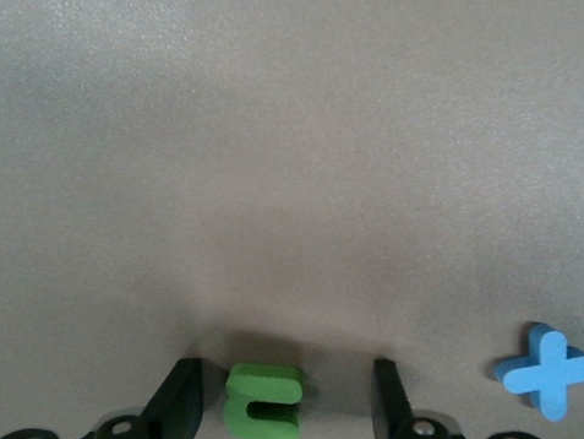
- How far away does the small green letter seen at <263, 402> sit from the point where this was shot? No need to be exact.
- 15 centimeters.
- How far away does the spot at <243, 423> sit from the point where this was shot? No need to be exact.
- 15 centimeters.
- How far away does the spot at <96, 193> sit from the point where this was shot? No need to be exact.
- 15 centimeters.
- How far away does the spot at <94, 114> sit from the point where this was shot? No need to be exact.
- 14 centimeters.
- How far away does the spot at <54, 102> sit from the point where this was shot? No need to be exact.
- 14 centimeters.
- How far away does the spot at <345, 438> sit from the point where this was shot? No need to be exact.
- 16 centimeters.
- Measure how far the small green letter seen at <263, 402> and the spot at <293, 314> are from each other. No need to be exact.
- 3 centimeters.
